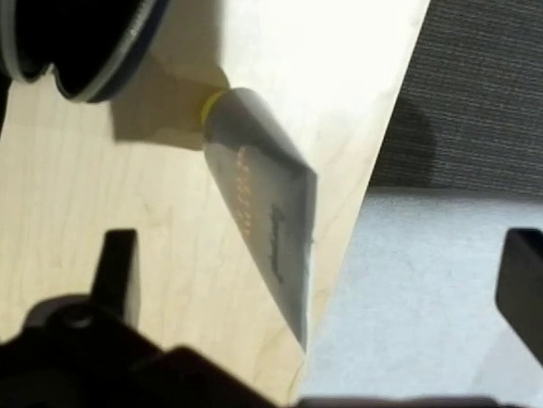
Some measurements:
**Distance of the point at (170,180) from the lens? [centimetres] Tell me briefly.**
Estimated at 28.7 centimetres.

**I need to know which of the point at (40,113) and the point at (373,202) is farther from the camera. Answer in a sentence.**
That would be the point at (373,202).

**Work out how far the point at (76,266) is from the camera's viewpoint. [centimetres] Tell me briefly.**
Around 29.4 centimetres.

**For this image, determine the depth of the point at (520,57). [centimetres] Tell me briefly.**
115.3 centimetres from the camera.

**The point at (270,372) — depth? [centimetres] Answer in a sentence.**
That's 34.7 centimetres.

**Compute the depth of the point at (412,381) in camera coordinates. [centimetres] Answer in a sentence.**
The depth is 77.7 centimetres.

**Find the real distance, not the image one, between the point at (412,381) and the point at (40,113). [centimetres] Tell me briefly.**
~61.9 centimetres

